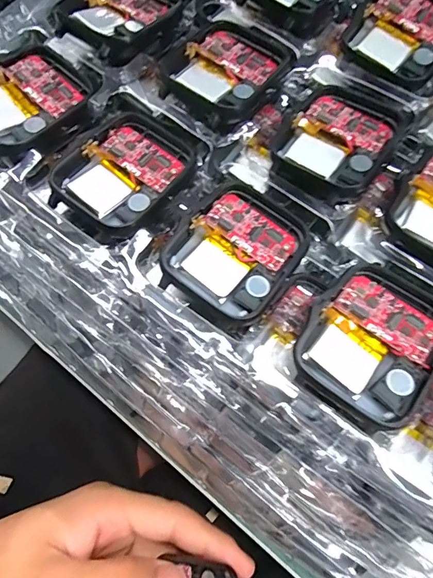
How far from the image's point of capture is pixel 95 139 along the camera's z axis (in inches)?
5.54

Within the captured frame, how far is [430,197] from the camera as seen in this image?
13.4cm

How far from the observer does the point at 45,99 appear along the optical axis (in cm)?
14.7

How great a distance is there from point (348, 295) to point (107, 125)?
10.2cm

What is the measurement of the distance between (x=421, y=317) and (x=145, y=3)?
16.1cm

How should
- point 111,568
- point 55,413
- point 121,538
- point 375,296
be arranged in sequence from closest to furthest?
point 375,296
point 111,568
point 121,538
point 55,413

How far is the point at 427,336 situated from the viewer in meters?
0.12

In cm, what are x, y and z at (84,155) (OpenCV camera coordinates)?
(-4.7, -4.7, 14.1)

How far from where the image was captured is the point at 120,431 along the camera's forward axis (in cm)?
44.2

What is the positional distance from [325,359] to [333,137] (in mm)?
81

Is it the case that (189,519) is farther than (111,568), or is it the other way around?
(189,519)

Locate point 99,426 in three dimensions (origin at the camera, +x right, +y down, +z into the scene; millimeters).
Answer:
(-127, 148, 430)

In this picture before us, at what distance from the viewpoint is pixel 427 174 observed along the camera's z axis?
13.5cm

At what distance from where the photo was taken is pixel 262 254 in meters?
0.13

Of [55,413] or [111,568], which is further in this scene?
[55,413]

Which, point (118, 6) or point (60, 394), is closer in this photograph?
point (118, 6)

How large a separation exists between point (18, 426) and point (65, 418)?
0.158ft

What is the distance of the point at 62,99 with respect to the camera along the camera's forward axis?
5.86 inches

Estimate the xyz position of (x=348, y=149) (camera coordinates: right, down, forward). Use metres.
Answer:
(0.047, -0.050, 0.142)

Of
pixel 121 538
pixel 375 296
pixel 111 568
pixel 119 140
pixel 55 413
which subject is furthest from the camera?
pixel 55 413

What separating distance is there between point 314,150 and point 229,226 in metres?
0.04

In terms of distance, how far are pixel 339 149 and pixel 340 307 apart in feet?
0.20

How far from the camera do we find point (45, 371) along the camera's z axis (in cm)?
44.1
